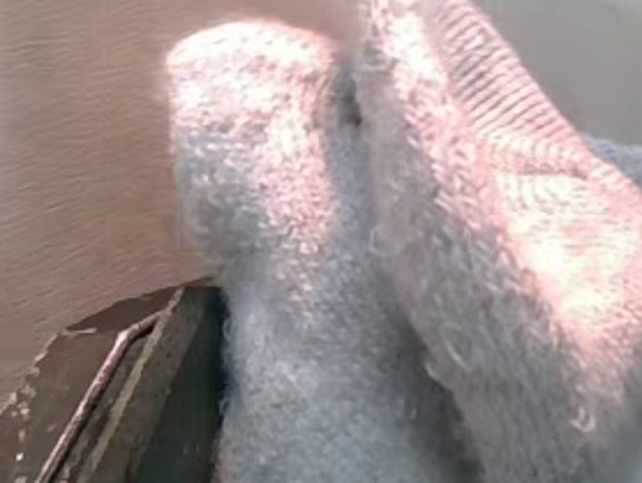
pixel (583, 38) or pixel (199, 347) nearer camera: pixel (199, 347)
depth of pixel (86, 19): 111 mm
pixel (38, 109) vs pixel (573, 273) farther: pixel (38, 109)
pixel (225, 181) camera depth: 87 mm
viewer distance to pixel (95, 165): 108 mm
